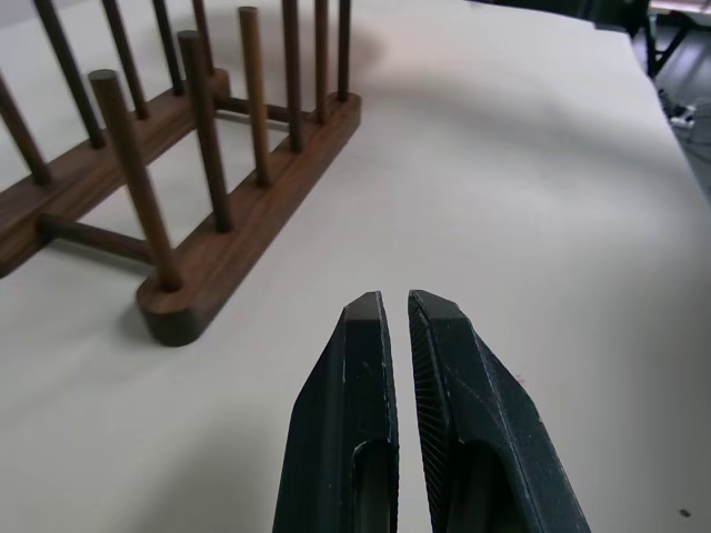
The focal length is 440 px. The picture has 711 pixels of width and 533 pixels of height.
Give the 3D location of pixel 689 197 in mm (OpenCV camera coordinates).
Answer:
(202, -44, 261)

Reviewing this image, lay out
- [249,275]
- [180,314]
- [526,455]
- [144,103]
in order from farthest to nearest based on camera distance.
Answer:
1. [144,103]
2. [249,275]
3. [180,314]
4. [526,455]

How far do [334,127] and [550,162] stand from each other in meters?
0.141

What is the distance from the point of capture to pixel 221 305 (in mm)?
177

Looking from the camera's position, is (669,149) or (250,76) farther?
(669,149)

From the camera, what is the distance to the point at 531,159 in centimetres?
28.3

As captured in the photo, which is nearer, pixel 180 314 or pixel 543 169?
pixel 180 314

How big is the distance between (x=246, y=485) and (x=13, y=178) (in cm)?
21.9

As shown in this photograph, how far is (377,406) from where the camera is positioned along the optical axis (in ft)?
0.209

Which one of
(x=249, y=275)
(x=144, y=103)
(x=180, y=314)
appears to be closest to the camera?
(x=180, y=314)

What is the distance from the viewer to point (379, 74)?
0.372m

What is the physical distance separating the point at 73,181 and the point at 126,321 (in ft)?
0.289

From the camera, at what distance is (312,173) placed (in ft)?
0.796

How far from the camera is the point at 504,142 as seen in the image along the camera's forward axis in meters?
0.298

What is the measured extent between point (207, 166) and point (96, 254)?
7.7cm

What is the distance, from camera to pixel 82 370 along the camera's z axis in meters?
0.154

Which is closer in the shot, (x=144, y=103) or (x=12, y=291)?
(x=12, y=291)

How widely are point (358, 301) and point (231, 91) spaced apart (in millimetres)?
291

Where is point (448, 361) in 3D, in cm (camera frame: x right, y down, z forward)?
(1.5, 1.5, 7.1)

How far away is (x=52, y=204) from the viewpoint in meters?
0.199

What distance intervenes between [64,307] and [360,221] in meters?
0.136

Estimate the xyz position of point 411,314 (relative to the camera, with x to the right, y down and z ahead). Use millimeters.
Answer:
(12, 10, 92)

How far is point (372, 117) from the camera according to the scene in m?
0.316
